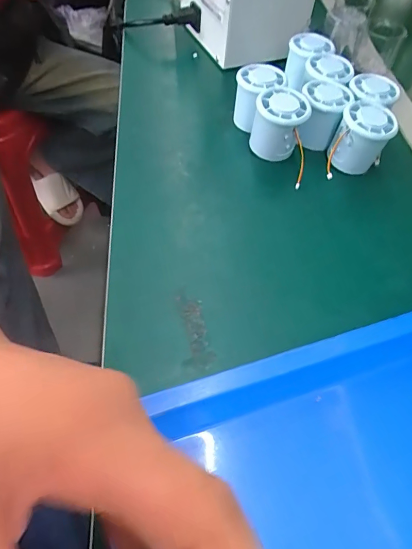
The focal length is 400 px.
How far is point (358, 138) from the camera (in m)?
0.408
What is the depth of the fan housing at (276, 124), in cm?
44.2
